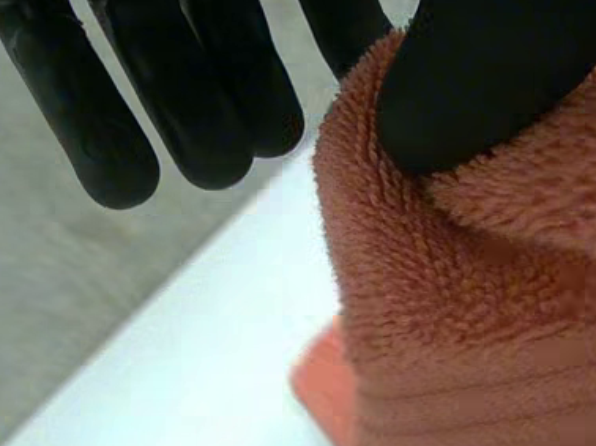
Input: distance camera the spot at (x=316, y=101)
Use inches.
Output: About 32.4 in.
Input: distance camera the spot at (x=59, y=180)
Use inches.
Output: About 25.9 in.
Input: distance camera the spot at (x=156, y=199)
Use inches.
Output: About 28.1 in.
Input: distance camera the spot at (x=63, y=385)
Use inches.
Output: About 26.0 in.
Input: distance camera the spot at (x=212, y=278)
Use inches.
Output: About 25.2 in.
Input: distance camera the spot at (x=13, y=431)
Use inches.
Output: About 25.2 in.
